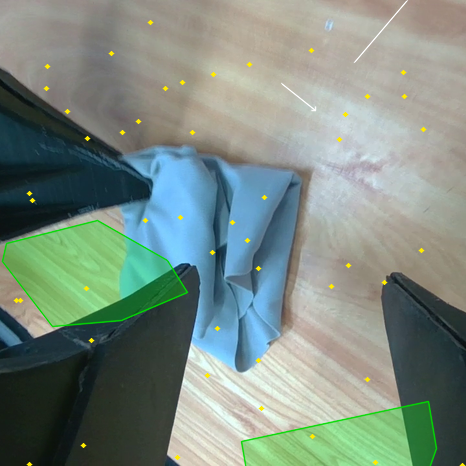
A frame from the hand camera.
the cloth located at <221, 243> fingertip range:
2.3 inches
